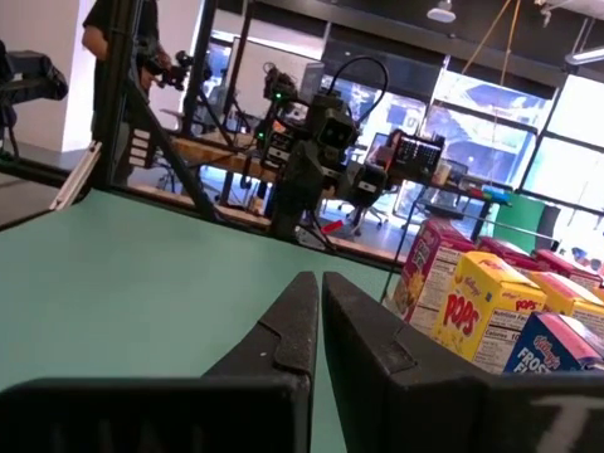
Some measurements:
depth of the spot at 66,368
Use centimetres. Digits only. 32.7
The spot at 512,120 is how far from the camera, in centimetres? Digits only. 413.2
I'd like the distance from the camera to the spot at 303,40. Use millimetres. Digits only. 4000
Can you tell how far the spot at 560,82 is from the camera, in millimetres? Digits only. 4027
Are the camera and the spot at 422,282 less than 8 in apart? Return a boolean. False
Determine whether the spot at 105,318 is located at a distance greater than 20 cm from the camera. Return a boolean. True
